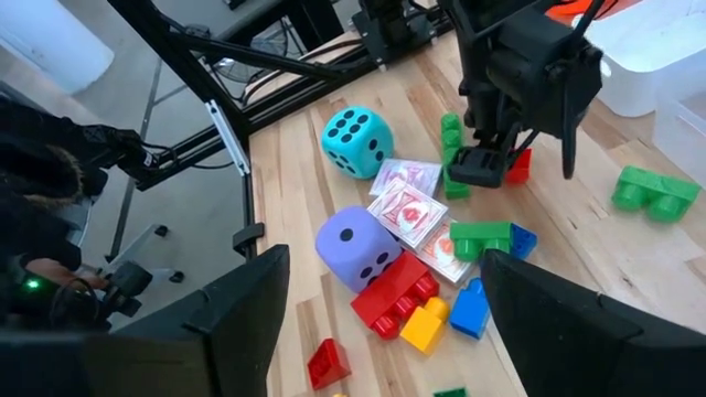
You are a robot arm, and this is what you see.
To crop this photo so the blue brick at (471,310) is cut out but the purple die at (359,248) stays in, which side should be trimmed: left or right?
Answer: right
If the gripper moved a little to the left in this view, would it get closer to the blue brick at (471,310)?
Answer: no
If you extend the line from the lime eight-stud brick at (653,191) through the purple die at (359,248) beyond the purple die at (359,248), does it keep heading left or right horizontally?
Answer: left
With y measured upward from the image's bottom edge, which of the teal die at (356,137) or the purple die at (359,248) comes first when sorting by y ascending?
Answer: the purple die
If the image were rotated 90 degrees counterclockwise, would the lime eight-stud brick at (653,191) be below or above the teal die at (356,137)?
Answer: above
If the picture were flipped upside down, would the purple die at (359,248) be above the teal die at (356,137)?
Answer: yes
